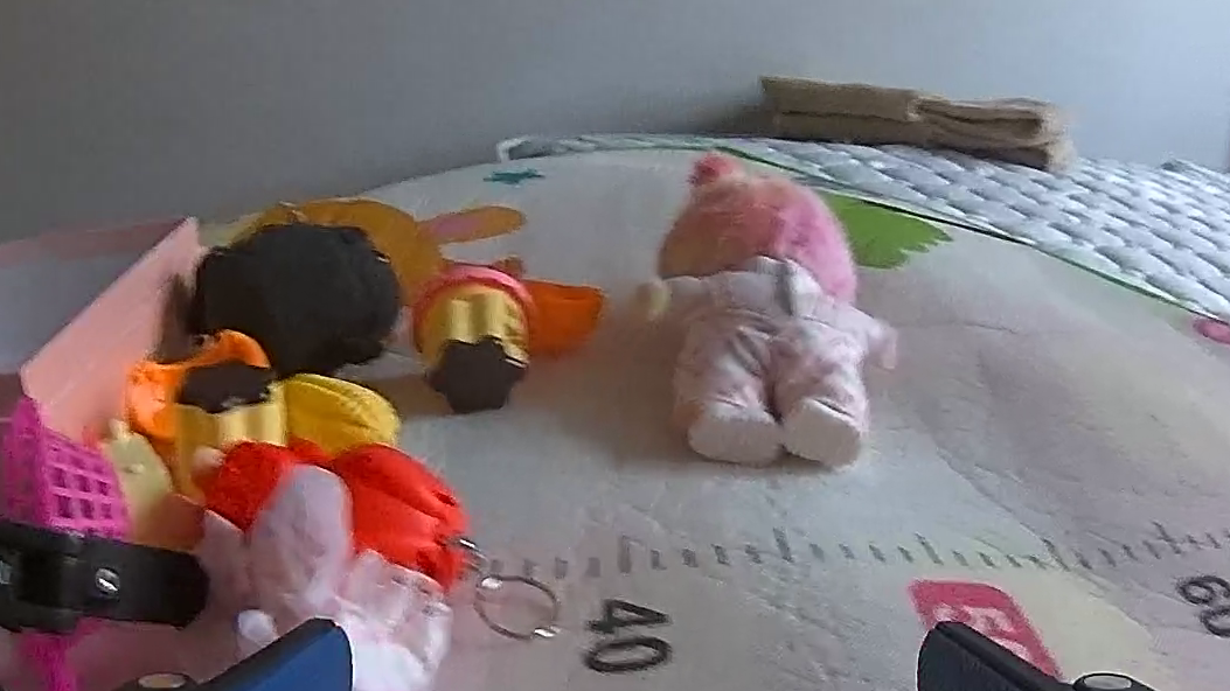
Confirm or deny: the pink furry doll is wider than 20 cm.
no

